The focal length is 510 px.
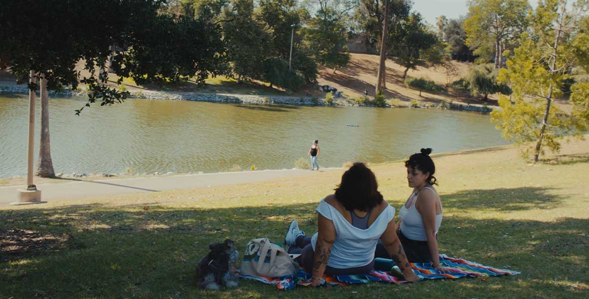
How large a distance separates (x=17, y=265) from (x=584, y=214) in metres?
9.83

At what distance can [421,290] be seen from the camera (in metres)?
5.46

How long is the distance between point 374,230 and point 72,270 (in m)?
3.68

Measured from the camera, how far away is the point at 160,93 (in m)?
57.3

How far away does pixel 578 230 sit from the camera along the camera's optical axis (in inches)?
341

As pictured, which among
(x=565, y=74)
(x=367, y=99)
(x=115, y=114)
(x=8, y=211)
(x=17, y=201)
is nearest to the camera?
(x=8, y=211)

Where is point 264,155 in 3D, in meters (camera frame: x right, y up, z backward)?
(-1.76, -0.34, -30.31)

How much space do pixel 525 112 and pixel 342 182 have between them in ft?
55.7

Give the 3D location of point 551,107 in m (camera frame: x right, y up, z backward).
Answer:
(9.90, 1.60, -19.70)

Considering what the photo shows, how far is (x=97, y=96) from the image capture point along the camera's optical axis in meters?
8.84

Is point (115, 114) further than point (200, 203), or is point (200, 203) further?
point (115, 114)

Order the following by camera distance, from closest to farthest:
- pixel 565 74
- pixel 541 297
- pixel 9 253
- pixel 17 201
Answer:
pixel 541 297 → pixel 9 253 → pixel 17 201 → pixel 565 74

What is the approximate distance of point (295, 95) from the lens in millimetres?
69750

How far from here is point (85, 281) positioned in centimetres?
588

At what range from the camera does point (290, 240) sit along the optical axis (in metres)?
6.42

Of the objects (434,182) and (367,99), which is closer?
(434,182)

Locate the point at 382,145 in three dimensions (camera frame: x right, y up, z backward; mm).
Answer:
(6267, 268, -36656)

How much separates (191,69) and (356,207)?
13.1 ft

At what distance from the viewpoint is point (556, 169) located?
17484 mm

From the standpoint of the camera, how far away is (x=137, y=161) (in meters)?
26.3

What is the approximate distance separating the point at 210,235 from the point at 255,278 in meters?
2.94

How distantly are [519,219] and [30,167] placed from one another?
1348 cm

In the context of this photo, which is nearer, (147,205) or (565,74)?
(147,205)
